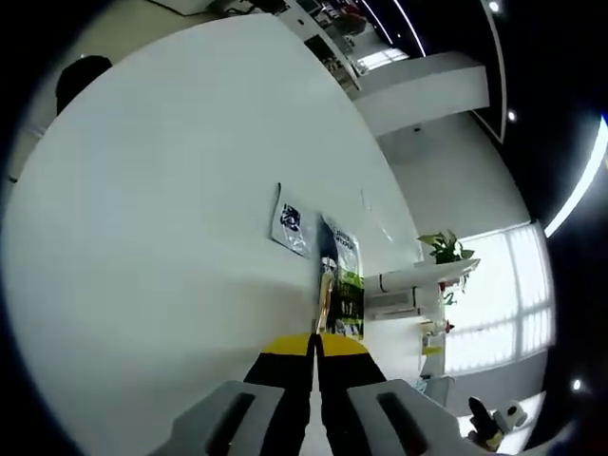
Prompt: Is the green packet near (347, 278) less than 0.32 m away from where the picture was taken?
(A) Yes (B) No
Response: (A)

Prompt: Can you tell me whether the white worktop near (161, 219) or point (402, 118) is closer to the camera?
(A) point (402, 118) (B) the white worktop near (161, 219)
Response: (B)

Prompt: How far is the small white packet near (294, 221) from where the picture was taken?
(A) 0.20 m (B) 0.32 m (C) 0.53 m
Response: (A)

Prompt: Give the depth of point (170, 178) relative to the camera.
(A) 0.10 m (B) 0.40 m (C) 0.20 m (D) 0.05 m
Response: (A)

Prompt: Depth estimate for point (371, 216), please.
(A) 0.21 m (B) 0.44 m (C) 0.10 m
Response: (B)

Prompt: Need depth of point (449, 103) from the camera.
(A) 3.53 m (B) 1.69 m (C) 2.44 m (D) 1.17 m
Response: (B)

